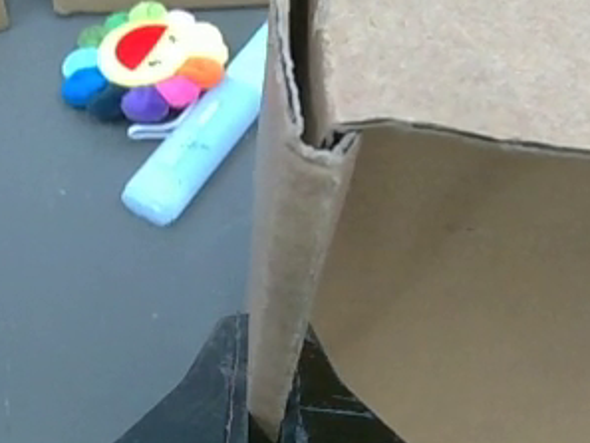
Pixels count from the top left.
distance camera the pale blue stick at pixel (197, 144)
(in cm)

About 30.5 cm from the camera.

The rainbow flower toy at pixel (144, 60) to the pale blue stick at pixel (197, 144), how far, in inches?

About 1.9 in, straight-line.

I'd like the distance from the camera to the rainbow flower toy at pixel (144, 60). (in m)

0.323 m.

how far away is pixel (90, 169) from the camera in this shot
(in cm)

31.0 cm from the camera.

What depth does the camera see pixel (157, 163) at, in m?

Close to 0.299 m.

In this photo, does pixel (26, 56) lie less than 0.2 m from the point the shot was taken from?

nope

